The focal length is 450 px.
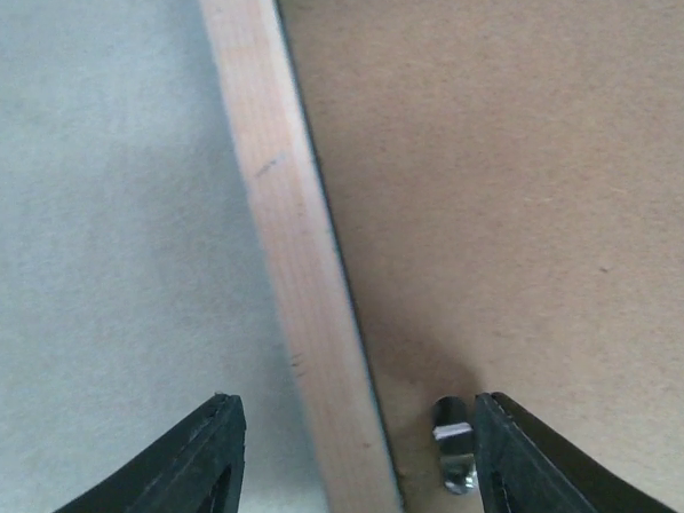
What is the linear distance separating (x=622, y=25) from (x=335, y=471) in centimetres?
12.3

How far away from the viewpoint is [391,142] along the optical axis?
0.106m

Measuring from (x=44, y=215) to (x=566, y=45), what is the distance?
13.2cm

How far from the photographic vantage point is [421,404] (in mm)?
104

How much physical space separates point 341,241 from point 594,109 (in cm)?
6.9

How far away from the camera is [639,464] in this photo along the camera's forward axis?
10.2 centimetres

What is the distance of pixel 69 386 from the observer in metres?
0.106

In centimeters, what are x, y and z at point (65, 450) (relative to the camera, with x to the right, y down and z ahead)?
(-6.5, 4.6, 10.6)

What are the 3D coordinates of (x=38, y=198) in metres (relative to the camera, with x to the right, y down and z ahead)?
(-0.072, -0.014, 0.106)

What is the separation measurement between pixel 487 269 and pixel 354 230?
0.109ft

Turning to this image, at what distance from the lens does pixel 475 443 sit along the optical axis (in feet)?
0.311

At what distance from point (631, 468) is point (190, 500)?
99 mm

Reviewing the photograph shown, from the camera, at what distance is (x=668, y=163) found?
0.348ft

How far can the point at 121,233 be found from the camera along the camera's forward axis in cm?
10.6

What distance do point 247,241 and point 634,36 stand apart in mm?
106

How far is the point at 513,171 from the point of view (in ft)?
0.349

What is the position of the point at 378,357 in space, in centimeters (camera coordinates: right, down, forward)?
(0.8, 2.4, 10.4)

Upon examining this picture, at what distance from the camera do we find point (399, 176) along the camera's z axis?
10.6 cm
